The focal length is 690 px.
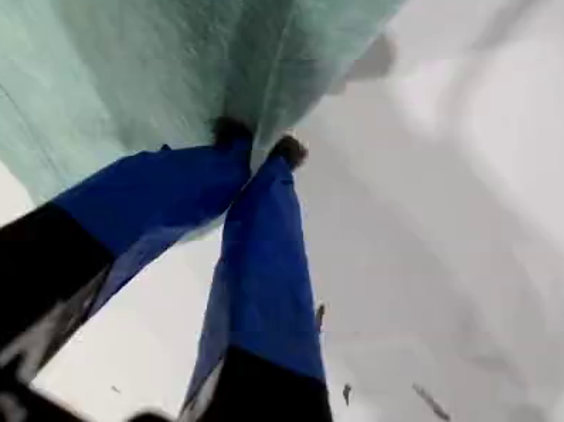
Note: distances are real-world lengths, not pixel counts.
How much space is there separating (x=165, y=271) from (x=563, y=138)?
4.90 inches

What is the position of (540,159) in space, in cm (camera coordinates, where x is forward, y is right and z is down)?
(15.5, 5.6, -1.1)

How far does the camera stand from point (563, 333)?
18.5cm

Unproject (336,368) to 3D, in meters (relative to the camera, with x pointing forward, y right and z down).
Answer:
(0.224, 0.017, 0.050)

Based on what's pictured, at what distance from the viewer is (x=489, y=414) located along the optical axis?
0.215 metres

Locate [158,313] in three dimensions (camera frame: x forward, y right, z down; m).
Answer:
(0.237, -0.043, 0.035)

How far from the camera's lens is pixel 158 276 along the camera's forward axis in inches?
8.82

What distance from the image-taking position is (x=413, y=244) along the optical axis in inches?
7.15

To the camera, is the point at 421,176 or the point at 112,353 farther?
the point at 112,353

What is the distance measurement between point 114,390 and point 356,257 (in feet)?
0.451

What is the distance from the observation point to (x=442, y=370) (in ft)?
0.685

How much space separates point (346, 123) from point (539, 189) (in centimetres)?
4.5

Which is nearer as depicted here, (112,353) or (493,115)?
(493,115)

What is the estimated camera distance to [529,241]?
170 millimetres

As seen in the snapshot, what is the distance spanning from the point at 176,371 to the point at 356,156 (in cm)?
12.6

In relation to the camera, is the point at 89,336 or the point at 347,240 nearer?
the point at 347,240

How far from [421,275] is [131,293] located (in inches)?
3.95

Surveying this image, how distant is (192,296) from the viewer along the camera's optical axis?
224 millimetres

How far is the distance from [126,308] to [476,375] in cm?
11.6

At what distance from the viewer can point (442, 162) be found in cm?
16.3

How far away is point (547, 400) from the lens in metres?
0.203
